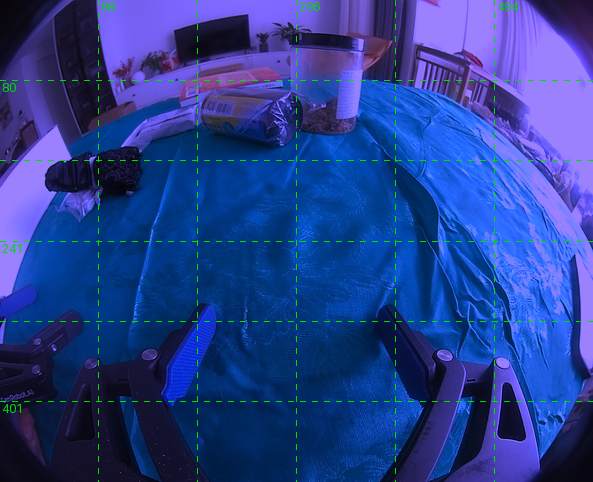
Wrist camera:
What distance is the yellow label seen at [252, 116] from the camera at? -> The photo places the yellow label seen at [252, 116] at a depth of 0.188 m.
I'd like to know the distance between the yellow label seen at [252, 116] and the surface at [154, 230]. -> Going straight from the yellow label seen at [252, 116] to the surface at [154, 230] covers 0.133 m.
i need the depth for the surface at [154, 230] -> The camera sees the surface at [154, 230] at a depth of 0.155 m.
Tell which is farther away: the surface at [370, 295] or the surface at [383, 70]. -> In this photo, of the surface at [370, 295] and the surface at [383, 70], the more distant one is the surface at [383, 70].
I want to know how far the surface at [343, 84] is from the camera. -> The surface at [343, 84] has a depth from the camera of 0.191 m.
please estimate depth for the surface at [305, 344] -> The camera is separated from the surface at [305, 344] by 0.107 m.
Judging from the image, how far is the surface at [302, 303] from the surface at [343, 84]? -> The actual distance between the surface at [302, 303] and the surface at [343, 84] is close to 0.216 m.
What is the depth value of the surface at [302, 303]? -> The depth of the surface at [302, 303] is 0.121 m.
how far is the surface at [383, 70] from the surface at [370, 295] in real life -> A straight line from the surface at [370, 295] to the surface at [383, 70] would be 2.709 m long.
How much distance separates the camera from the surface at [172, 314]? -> The surface at [172, 314] is at a depth of 0.116 m.
